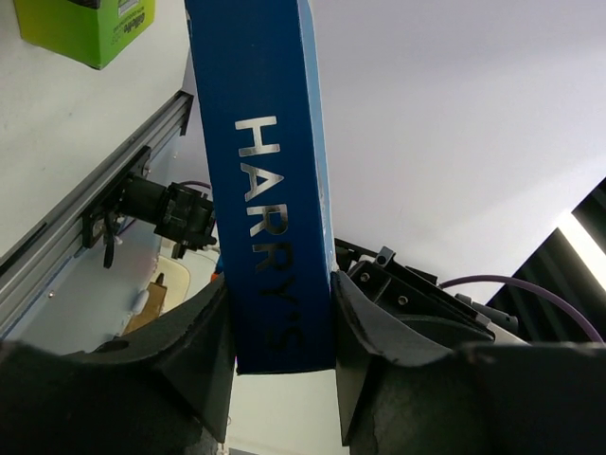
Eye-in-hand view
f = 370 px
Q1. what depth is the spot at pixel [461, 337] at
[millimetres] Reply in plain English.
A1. The spot at pixel [461, 337] is at a depth of 230 mm.

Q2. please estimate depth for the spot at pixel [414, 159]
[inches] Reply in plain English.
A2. The z-distance from the camera to the spot at pixel [414, 159] is 32.8 in.

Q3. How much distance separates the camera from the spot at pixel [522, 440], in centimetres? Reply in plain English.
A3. The spot at pixel [522, 440] lies at roughly 2.9 cm from the camera.

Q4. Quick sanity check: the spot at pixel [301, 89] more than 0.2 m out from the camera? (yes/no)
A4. no

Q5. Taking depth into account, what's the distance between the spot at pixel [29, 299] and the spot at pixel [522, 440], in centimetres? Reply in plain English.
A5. distance from the spot at pixel [29, 299] to the spot at pixel [522, 440] is roughly 48.5 cm

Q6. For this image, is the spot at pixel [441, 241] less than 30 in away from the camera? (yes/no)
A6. no

